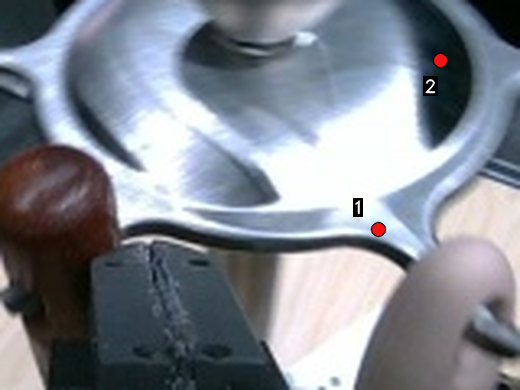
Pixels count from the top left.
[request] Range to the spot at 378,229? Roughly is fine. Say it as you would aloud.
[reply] twelve centimetres
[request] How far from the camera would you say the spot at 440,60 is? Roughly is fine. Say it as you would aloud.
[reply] fifteen centimetres
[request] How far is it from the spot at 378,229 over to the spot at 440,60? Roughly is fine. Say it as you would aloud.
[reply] four centimetres
